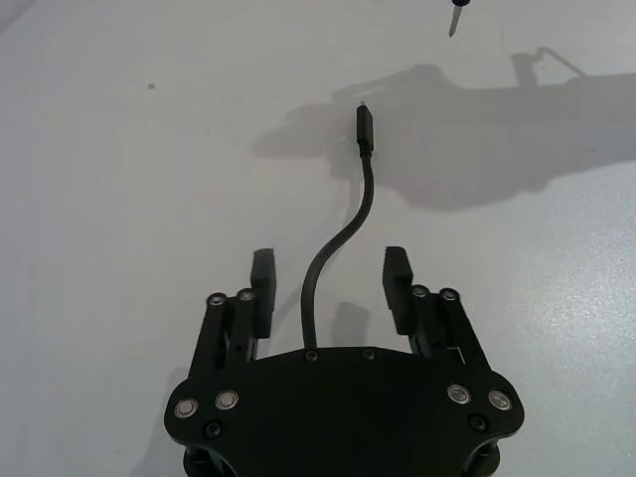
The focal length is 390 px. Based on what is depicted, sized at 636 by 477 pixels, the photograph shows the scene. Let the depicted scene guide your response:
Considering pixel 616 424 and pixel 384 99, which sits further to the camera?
pixel 384 99

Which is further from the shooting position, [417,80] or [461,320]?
[417,80]

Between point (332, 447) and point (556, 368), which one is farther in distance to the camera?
point (556, 368)

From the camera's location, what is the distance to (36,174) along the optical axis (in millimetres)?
276

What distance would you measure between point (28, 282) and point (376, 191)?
0.228 metres

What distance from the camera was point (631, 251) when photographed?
21.8 centimetres

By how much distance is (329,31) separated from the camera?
12.57 inches

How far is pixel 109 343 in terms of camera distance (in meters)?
0.227

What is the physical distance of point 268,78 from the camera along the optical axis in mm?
303

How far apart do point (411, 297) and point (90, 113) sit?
28.3 centimetres

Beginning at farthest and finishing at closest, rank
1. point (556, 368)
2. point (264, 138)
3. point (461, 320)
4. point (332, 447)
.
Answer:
1. point (264, 138)
2. point (556, 368)
3. point (461, 320)
4. point (332, 447)

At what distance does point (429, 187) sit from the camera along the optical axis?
0.249 metres

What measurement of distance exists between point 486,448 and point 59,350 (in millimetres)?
234

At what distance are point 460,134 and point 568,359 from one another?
15.1 centimetres

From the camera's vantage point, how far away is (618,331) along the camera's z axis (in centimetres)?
20.1

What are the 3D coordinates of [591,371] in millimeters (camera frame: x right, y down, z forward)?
(138, 66, 195)

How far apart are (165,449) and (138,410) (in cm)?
2.6

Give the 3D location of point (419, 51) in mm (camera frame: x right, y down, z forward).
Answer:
(80, -146, 301)

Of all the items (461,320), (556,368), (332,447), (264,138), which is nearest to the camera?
(332,447)

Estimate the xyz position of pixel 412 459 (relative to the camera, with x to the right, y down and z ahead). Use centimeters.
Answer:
(2.2, 5.1, 9.1)

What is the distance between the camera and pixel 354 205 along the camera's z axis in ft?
0.819

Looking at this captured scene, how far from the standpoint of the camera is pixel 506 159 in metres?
0.252

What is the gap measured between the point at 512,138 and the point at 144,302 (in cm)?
25.8
